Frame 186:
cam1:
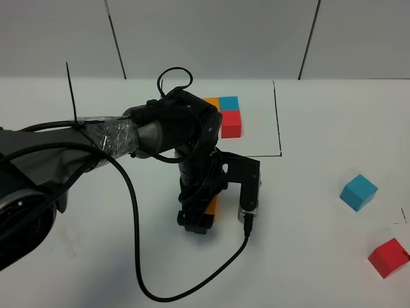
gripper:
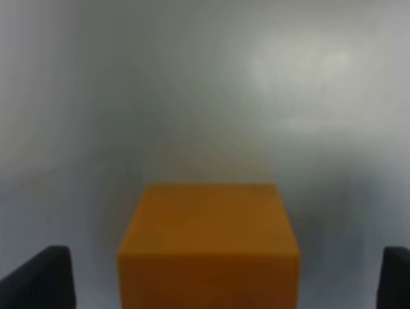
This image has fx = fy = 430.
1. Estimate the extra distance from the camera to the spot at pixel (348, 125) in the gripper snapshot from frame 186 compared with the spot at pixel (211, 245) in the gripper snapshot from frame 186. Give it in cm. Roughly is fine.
Roughly 3 cm farther from the camera.
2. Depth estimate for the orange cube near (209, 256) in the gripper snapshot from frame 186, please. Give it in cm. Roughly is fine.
11 cm.
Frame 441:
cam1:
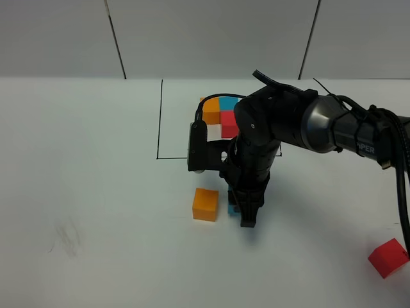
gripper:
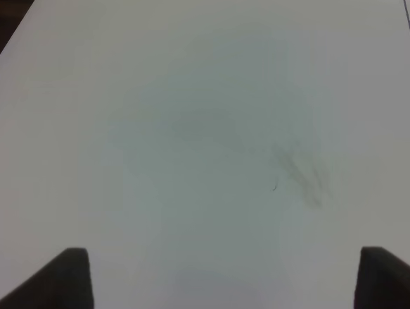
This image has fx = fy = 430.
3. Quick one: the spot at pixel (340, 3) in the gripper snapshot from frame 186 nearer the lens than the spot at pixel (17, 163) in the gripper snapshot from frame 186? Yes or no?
Yes.
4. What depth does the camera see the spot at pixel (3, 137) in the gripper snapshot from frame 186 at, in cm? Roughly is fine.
15 cm from the camera.
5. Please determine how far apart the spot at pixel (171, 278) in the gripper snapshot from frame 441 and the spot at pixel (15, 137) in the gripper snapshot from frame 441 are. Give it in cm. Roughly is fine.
The distance is about 21 cm.
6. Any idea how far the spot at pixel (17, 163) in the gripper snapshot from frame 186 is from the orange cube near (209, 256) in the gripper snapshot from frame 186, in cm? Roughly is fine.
The distance is about 8 cm.
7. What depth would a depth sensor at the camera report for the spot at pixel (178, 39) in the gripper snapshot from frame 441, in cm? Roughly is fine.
Somewhere near 51 cm.
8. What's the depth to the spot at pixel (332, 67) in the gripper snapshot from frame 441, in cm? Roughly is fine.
Depth: 49 cm.
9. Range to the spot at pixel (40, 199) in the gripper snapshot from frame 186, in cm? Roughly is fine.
I'd say 16 cm.
